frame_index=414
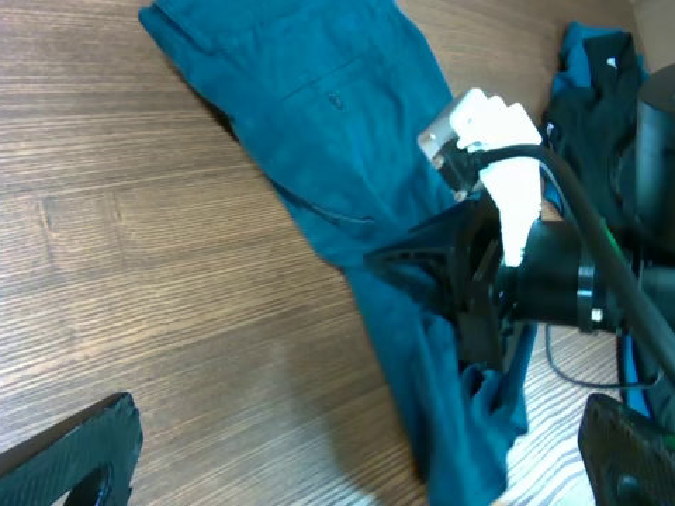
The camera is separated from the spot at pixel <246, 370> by 12.0 inches.
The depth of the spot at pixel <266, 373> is 12.3 inches.
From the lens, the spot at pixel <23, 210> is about 10.1 inches away.
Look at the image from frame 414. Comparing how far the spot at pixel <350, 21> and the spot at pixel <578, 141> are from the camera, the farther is the spot at pixel <578, 141>.
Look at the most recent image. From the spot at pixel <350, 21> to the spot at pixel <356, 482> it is 15.0 inches.
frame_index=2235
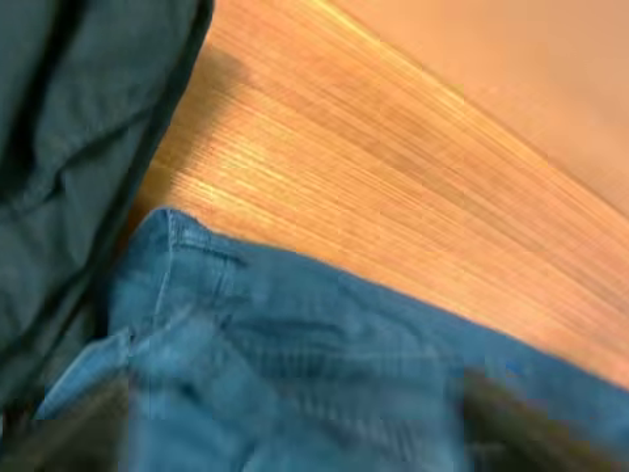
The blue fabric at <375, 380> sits 10.4 inches from the camera.
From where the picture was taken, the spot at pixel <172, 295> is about 8.7 inches away.
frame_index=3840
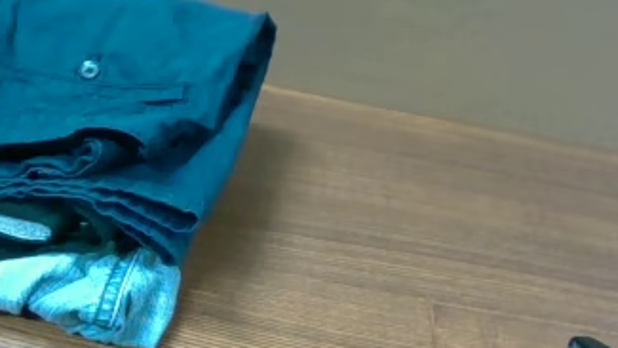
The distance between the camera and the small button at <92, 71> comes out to 15.6 inches.
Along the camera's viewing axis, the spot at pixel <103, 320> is 11.2 inches out.
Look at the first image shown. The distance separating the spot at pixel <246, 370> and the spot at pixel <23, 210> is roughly 6.2 inches.
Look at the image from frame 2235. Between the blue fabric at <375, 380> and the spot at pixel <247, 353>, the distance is 3.4 inches.
